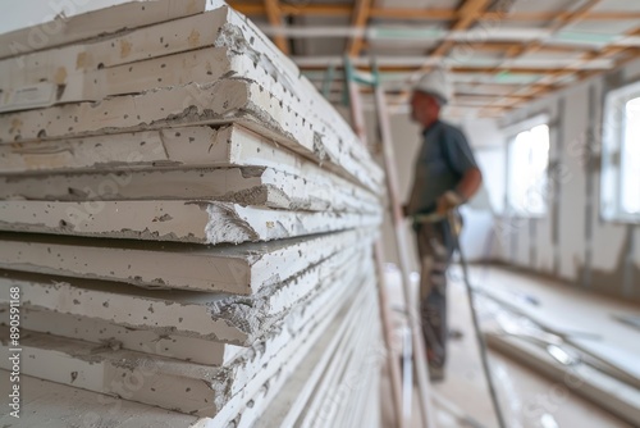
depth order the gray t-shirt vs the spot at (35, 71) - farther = The gray t-shirt.
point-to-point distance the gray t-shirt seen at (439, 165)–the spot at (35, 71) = 2.14 m.
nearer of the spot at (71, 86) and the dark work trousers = The spot at (71, 86).
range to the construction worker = 2.61 m.
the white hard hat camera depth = 2.48 m.
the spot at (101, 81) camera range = 0.83 m.
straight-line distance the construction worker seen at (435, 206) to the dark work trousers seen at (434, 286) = 0.47 m.
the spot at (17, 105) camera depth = 0.86 m.
